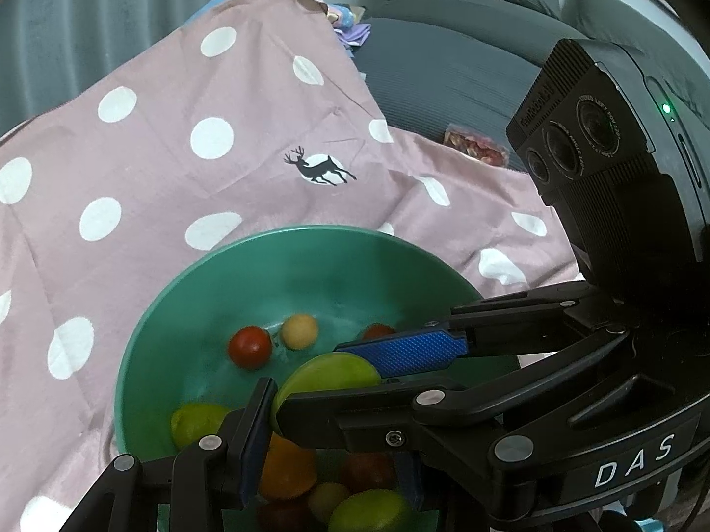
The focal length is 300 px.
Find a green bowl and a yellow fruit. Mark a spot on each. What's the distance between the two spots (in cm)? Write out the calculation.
Green bowl: at (348, 277), depth ≈ 21.3 cm
Yellow fruit: at (299, 330), depth ≈ 21.0 cm
Offset across the image ≈ 5.1 cm
Depth offset = 21.3 − 21.0 = 0.3 cm
Total distance = √(offset across the image² + depth offset²) = √(5.1² + 0.3²) = 5.1 cm
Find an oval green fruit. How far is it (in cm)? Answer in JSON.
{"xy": [370, 518], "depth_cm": 11.0}
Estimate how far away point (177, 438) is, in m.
0.142
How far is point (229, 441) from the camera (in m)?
0.078
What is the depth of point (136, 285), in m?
0.257
